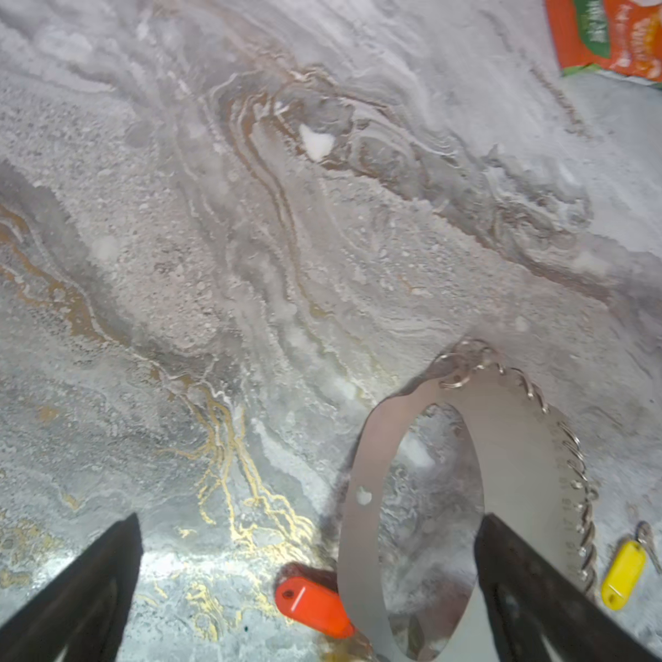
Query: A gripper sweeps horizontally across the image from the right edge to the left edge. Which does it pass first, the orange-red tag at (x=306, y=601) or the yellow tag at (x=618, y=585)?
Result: the yellow tag
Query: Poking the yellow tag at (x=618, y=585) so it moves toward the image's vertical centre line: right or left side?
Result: right
